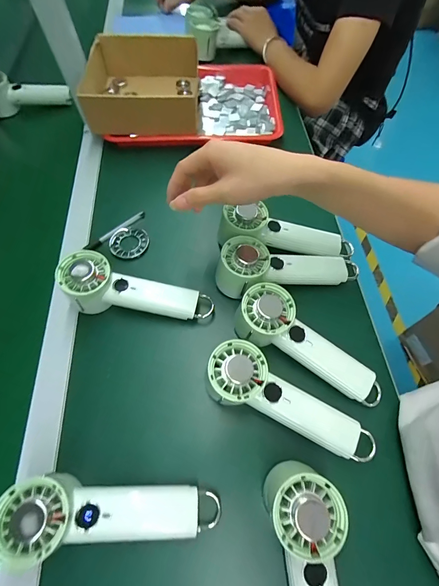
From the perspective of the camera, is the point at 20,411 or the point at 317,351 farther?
the point at 20,411

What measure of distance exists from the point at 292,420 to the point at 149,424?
0.217m

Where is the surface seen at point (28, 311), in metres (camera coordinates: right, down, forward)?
(-0.332, 0.031, 0.522)

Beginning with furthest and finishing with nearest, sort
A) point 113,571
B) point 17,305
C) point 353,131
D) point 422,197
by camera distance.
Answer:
1. point 353,131
2. point 17,305
3. point 113,571
4. point 422,197

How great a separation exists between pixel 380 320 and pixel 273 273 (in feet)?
3.177

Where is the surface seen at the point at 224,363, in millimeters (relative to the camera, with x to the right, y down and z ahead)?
(5, 76, 322)

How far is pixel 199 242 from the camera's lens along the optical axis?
0.518 meters

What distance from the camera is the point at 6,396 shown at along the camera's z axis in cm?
43.8

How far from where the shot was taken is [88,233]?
47.8 centimetres

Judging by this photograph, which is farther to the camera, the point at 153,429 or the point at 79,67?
the point at 79,67

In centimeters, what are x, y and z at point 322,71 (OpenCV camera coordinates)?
(21.4, -46.1, 62.6)

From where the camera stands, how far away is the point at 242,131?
561 millimetres

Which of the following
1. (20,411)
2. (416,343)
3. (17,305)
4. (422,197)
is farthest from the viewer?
(416,343)

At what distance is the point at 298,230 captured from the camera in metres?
0.442

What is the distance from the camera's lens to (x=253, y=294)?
362 mm

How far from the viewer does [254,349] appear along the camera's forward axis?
1.094 feet

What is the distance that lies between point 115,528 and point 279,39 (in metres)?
0.887

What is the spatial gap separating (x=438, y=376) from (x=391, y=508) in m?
0.733

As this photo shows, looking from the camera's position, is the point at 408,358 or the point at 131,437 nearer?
the point at 131,437

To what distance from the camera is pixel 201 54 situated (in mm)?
703

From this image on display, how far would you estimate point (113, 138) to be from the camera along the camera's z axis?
544 mm

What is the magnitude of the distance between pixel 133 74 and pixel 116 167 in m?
0.258

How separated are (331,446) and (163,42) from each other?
2.440ft
